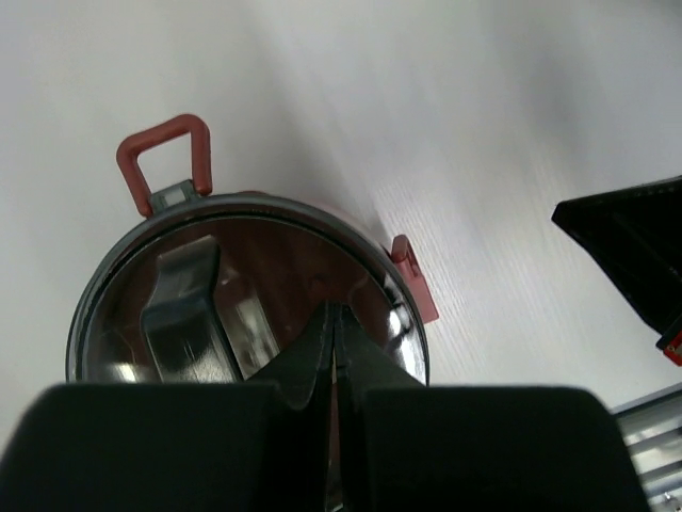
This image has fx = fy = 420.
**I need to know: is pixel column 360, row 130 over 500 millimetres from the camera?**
No.

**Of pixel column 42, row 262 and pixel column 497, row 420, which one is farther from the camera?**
Pixel column 42, row 262.

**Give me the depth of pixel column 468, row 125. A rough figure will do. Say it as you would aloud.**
Three hundred fifteen millimetres.

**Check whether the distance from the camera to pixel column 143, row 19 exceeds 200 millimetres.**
Yes.

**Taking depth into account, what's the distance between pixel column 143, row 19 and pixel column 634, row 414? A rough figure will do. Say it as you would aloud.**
Five hundred three millimetres.

